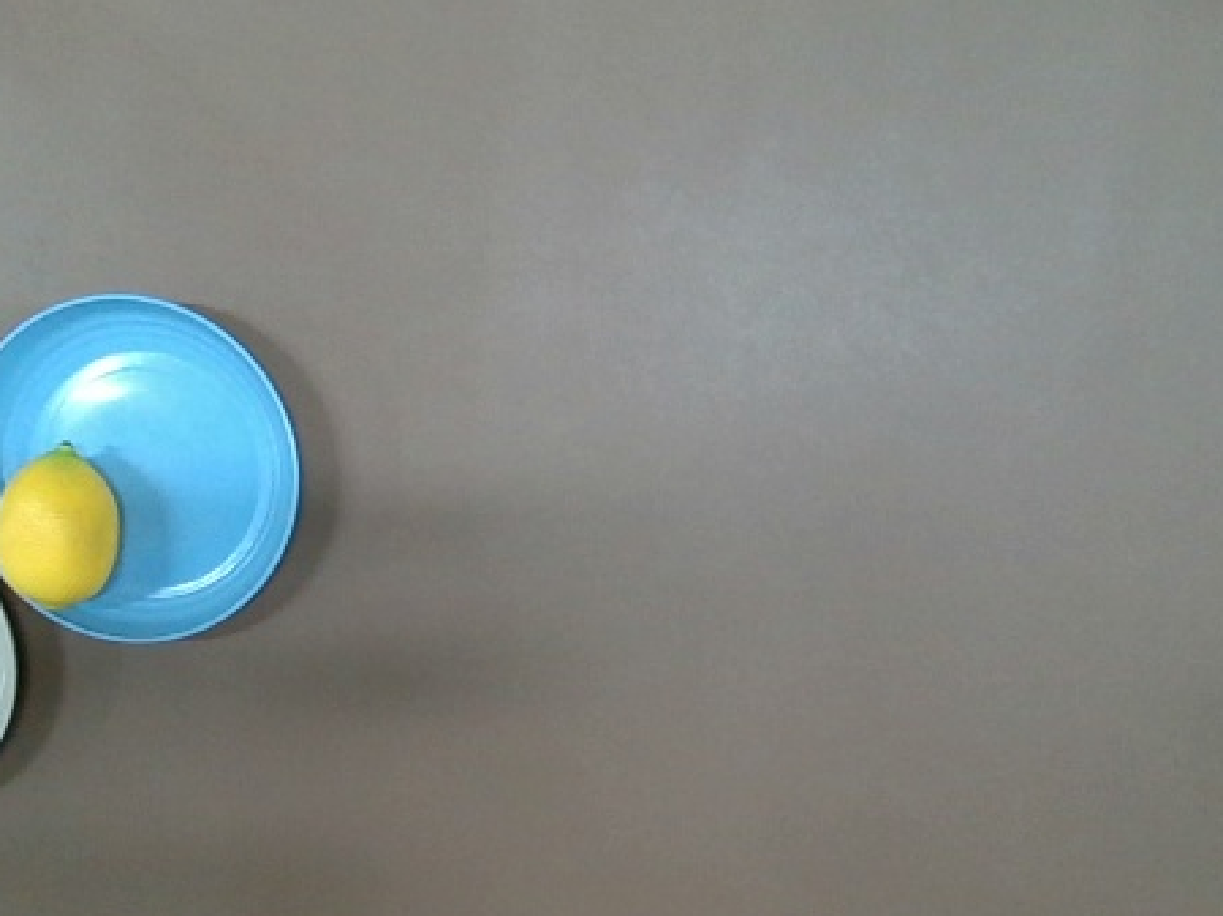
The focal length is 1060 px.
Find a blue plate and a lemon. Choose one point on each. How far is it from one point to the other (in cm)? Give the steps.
Blue plate: at (134, 379), depth ≈ 61.0 cm
Lemon: at (55, 534), depth ≈ 56.6 cm
Difference in the image plane ≈ 9.5 cm
Depth difference = 61.0 - 56.6 = 4.4 cm
Straight-line distance = sqrt(difference in the image plane^2 + depth difference^2) = sqrt(9.5^2 + 4.4^2) = 10.5 cm
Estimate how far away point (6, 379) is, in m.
0.60
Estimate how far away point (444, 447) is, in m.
0.61
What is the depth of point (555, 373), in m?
0.60
